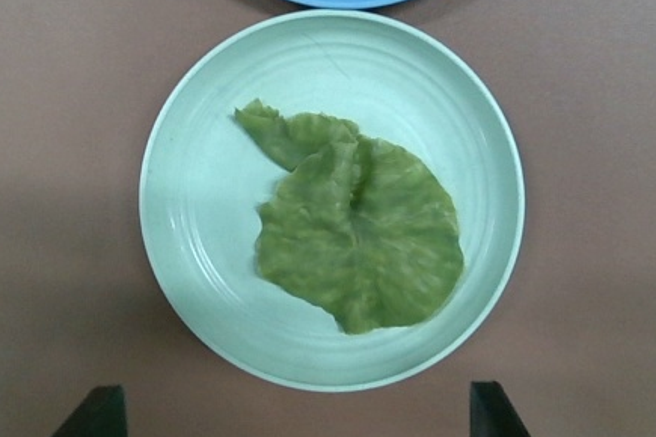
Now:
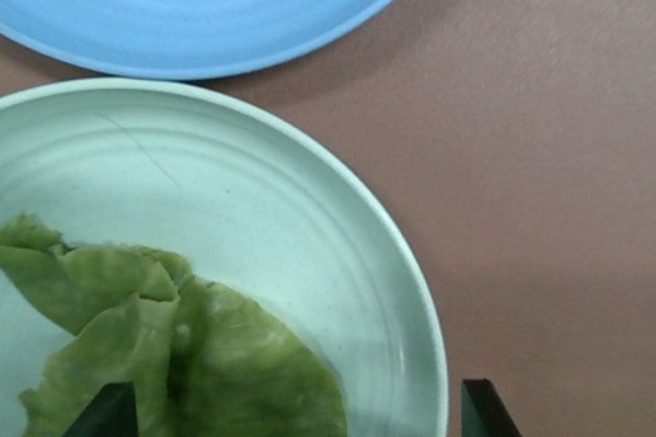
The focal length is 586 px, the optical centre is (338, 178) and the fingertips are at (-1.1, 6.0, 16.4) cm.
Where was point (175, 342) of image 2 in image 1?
[352, 174]
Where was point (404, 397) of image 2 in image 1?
[496, 210]
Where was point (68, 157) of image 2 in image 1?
[283, 63]
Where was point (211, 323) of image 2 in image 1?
[375, 161]
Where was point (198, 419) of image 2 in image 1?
[368, 218]
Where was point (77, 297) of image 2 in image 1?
[293, 147]
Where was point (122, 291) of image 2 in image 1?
[320, 142]
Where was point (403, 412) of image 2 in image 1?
[495, 219]
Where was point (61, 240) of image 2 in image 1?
[279, 114]
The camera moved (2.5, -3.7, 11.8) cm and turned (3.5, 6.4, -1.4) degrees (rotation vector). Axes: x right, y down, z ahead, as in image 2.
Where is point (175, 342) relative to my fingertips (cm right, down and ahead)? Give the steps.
In image 1: (352, 174)
Lens distortion: small
Corrected for the turn = (352, 174) rotated by (-3.5, -6.4, 1.4) degrees = (286, 209)
Disparity in y = 209 − 342 = -133 px
Pixels from centre = 209 − 178 = 31 px
Depth = (focal length × move down − pixels from centre × move ahead) / disparity = (586 × (-3.7) − 31 × 11.8) / (-133) = (-2168.2 − 365.8) / (-133) = -2534 / (-133) = 19.1 cm
Right of the camera = (x − centre x) × depth / focal length = (175 − 338) × 19.1 / 586 = -5.3 cm
Down from the camera = (y − centre y) × depth / focal length = (342 − 178) × 19.1 / 586 = 5.3 cm
From the fingertips = (right, down, depth) − fingertips = (-5.3, 5.3, 19.1) − (-1.1, 6.0, 16.4) = (-4.2, -0.7, 2.7) cm
Between the fingers? no
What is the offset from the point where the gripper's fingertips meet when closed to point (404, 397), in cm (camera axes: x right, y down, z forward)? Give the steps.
In image 1: (496, 210)
Lens distortion: small
Corrected for the turn = (496, 210) rotated by (-3.5, -6.4, 1.4) degrees = (427, 248)
Disparity in y = 248 − 397 = -149 px
Pixels from centre = 248 − 178 = 70 px
Depth = (focal length × move down − pixels from centre × move ahead) / disparity = (586 × (-3.7) − 70 × 11.8) / (-149) = (-2168.2 − 826) / (-149) = -2994.2 / (-149) = 20.1 cm
Right of the camera = (x − centre x) × depth / focal length = (404 − 338) × 20.1 / 586 = 2.3 cm
Down from the camera = (y − centre y) × depth / focal length = (397 − 178) × 20.1 / 586 = 7.5 cm
From the fingertips = (right, down, depth) − fingertips = (2.3, 7.5, 20.1) − (-1.1, 6.0, 16.4) = (3.4, 1.5, 3.7) cm
Between the fingers? no
